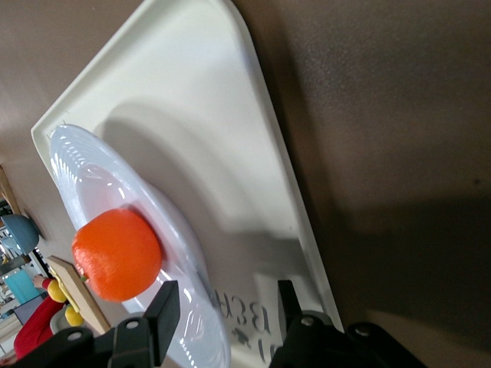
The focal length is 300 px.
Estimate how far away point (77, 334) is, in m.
0.105
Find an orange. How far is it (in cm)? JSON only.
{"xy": [116, 251], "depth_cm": 21.6}
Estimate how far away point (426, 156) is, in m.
0.094
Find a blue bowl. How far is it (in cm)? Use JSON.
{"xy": [21, 226], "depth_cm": 85.5}
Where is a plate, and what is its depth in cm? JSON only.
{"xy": [96, 182], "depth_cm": 23.6}
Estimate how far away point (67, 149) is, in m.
0.217
